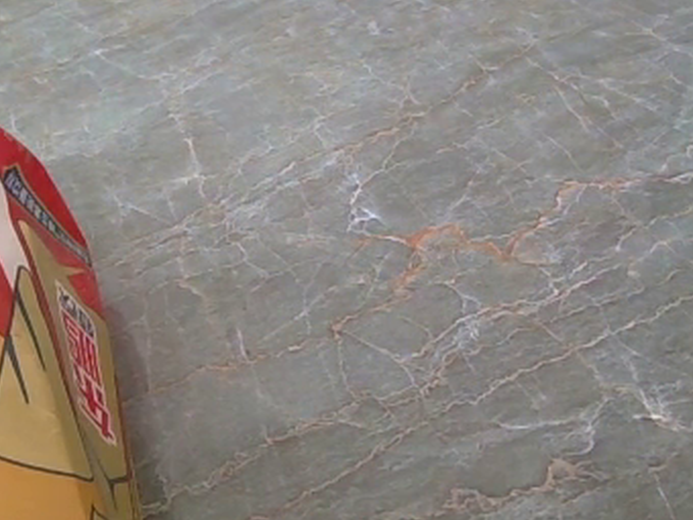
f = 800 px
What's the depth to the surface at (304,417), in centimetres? Approx. 19.4 cm.
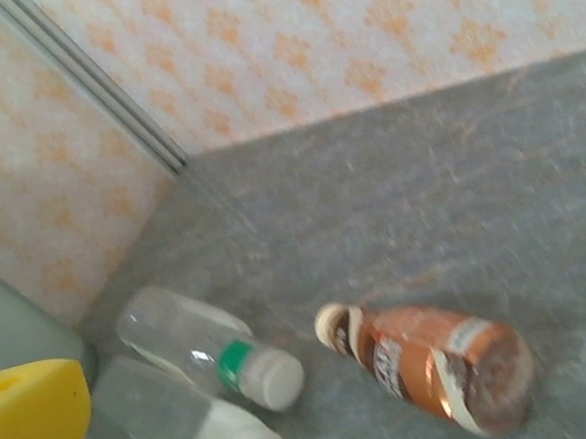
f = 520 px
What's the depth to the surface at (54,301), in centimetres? Approx. 78.8 cm.
